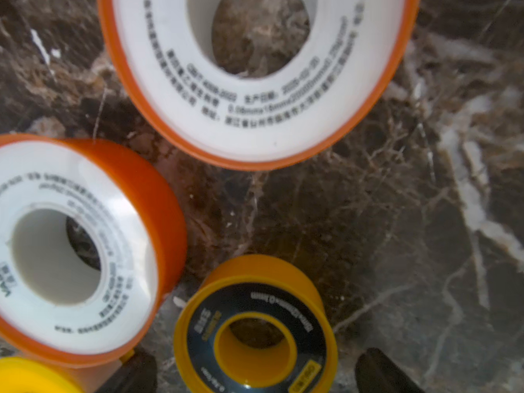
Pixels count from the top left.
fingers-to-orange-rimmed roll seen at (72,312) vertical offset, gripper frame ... 0.02 m up
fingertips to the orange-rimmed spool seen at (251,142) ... 0.07 m
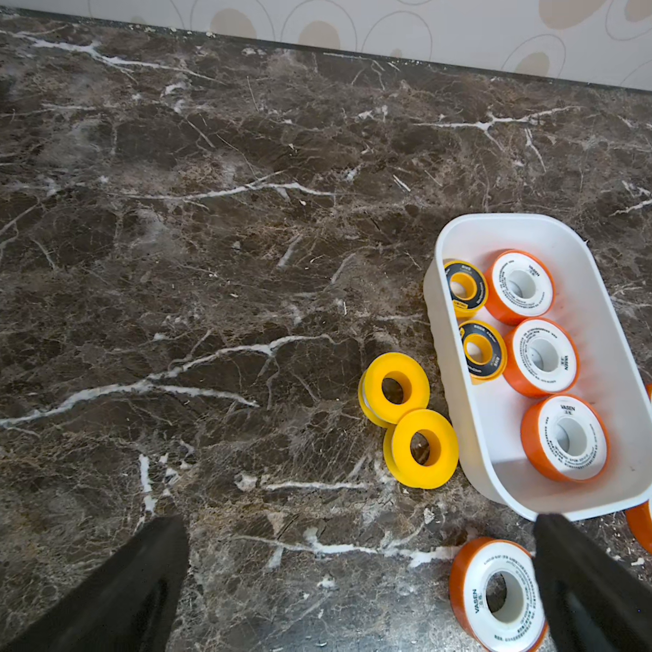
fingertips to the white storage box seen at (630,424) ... 0.33 m
